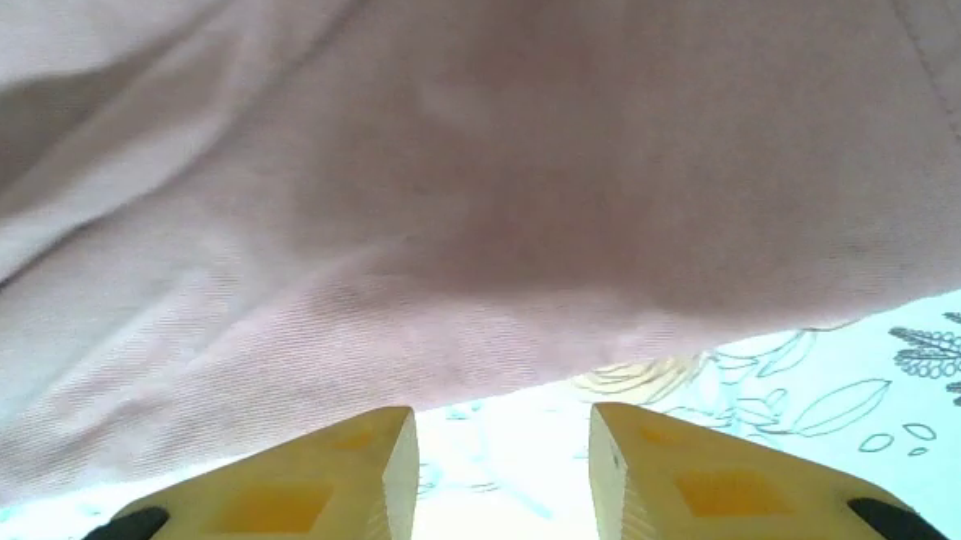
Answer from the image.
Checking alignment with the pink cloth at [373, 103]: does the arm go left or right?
left
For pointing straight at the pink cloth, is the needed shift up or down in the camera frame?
up
